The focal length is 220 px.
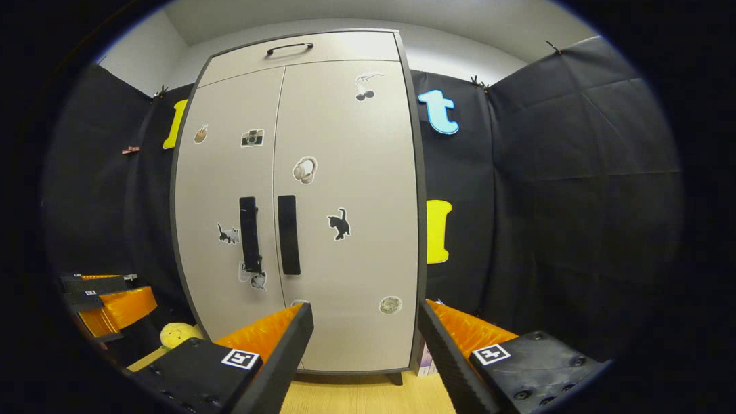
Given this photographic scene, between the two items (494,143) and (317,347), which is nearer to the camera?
(317,347)

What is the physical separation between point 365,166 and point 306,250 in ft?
0.63

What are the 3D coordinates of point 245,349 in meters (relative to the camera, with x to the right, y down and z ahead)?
(-0.059, 0.079, 0.070)

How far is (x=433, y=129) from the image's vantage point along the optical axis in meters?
0.83

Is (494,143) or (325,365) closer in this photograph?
(325,365)

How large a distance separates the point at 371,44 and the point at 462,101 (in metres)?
0.67

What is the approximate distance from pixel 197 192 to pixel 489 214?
3.428ft

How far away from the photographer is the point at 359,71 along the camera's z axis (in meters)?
0.36

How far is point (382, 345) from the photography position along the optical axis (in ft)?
1.20

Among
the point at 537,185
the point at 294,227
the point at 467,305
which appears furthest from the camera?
the point at 467,305

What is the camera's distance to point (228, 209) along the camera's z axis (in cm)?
34.7

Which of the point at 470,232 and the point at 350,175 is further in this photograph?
the point at 470,232

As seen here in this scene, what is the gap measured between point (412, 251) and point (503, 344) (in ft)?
0.99

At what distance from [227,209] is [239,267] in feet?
0.42

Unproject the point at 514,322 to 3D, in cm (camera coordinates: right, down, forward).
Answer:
(65.1, 57.1, 65.8)

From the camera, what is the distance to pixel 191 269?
347 mm

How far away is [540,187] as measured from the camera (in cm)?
64.3

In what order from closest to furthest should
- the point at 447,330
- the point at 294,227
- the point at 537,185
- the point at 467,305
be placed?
the point at 447,330
the point at 294,227
the point at 537,185
the point at 467,305

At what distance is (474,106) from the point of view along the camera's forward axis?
33.95 inches

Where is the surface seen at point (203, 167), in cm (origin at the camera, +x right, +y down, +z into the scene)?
(-33.8, -9.4, 34.5)

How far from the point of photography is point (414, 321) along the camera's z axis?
14.56 inches

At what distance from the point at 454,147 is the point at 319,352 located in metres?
0.93

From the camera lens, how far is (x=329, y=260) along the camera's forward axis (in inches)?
14.08
